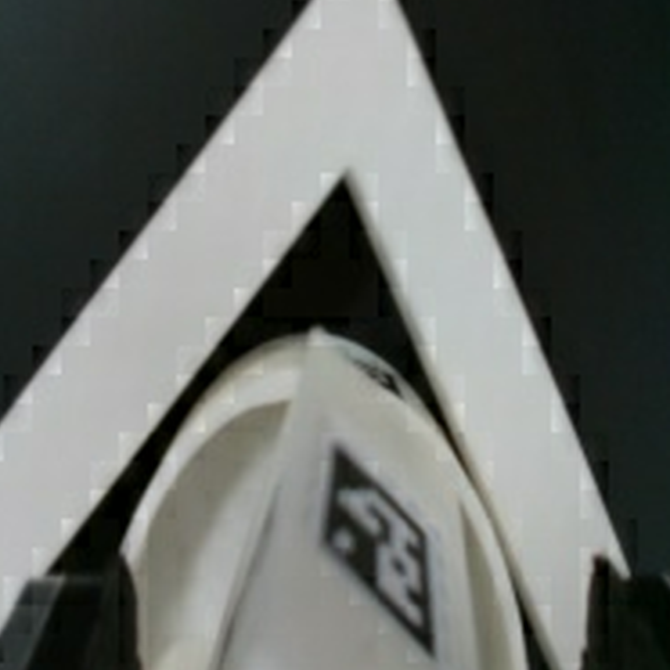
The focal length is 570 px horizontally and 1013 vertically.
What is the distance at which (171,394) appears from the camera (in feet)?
0.419

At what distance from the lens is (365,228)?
155mm

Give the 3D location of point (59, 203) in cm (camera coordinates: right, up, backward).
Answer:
(-7.4, 2.0, -15.1)

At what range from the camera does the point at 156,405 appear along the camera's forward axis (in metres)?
0.128

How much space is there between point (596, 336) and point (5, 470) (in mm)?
152

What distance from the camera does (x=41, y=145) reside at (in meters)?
0.150

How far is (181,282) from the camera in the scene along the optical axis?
0.126 m

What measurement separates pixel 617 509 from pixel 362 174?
3.85 inches

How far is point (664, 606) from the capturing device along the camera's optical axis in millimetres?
75

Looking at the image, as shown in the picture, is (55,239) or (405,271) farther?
(55,239)

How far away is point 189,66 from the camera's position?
150 mm

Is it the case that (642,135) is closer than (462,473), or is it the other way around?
(462,473)

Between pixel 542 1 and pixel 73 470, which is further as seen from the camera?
pixel 542 1

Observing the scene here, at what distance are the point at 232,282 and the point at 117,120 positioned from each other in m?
0.050

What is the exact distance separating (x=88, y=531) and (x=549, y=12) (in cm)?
14.3

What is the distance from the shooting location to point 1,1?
147 mm

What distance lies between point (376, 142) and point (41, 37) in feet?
0.300

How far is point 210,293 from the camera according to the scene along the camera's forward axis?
0.414 ft

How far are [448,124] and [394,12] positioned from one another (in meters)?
0.037

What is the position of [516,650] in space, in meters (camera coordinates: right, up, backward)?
(0.042, -0.041, -0.134)

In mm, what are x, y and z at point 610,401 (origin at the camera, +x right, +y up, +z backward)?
(78, -11, -163)
